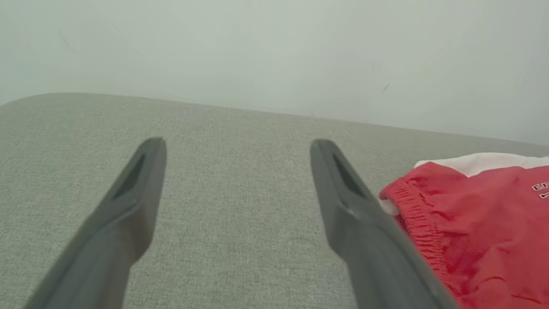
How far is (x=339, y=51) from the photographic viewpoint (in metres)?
0.64

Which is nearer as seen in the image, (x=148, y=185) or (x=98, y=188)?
(x=148, y=185)

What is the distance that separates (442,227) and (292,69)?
0.45 meters

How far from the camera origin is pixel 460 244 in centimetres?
25.1

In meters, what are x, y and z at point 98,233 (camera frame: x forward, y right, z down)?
(0.071, -0.037, 0.017)

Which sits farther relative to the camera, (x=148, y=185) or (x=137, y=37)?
(x=137, y=37)

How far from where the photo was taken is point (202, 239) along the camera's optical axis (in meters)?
0.27

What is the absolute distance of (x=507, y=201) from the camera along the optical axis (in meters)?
0.33

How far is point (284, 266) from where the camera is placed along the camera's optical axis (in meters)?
0.26

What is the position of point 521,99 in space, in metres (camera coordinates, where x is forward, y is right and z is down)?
(0.714, 0.453, -0.102)

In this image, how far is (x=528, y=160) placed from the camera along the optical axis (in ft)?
1.41

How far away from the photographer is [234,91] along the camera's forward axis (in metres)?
0.66

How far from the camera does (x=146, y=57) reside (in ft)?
2.01

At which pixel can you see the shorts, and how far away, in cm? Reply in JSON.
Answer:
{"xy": [531, 243], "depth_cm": 29.4}

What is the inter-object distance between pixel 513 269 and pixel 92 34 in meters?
0.64

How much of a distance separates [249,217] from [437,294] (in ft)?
0.76

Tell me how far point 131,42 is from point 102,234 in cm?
60.8

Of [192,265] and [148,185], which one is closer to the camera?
[148,185]
